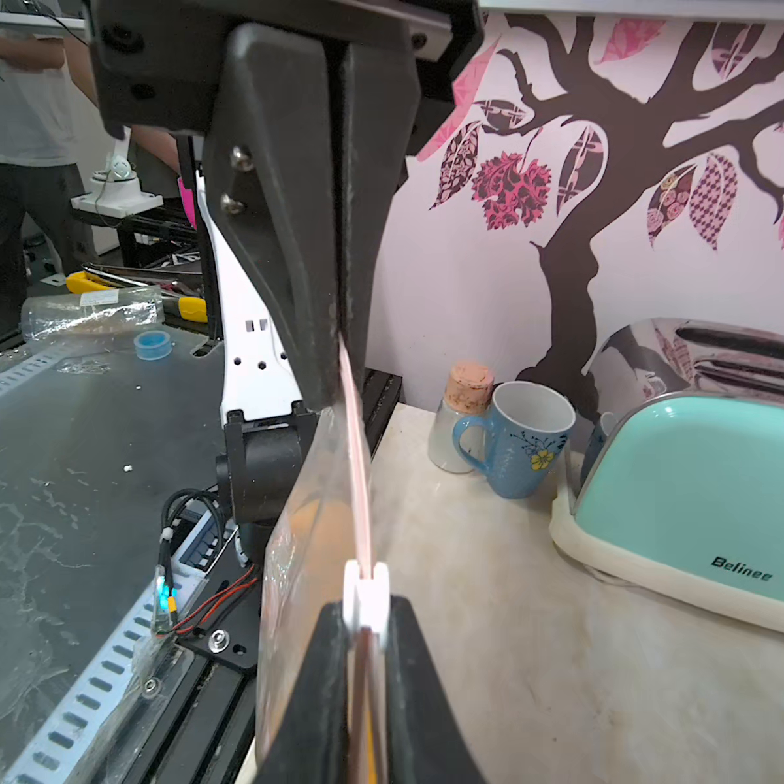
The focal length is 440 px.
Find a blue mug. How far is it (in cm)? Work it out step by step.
Pixel: (529, 420)
Edge pixels: (480, 470), (562, 395)
Size in the image = sqrt((562 - 480)**2 + (470 - 395)**2) = 111 px
Actual size ~ 11.5 cm
Distance from the camera = focal length * actual size / size in the image = 440 * 11.5 / 111 = 45.6 cm
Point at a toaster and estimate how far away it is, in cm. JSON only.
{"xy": [764, 488], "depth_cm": 33.2}
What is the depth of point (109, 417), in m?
0.54
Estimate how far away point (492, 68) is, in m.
0.45
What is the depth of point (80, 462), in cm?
47.5
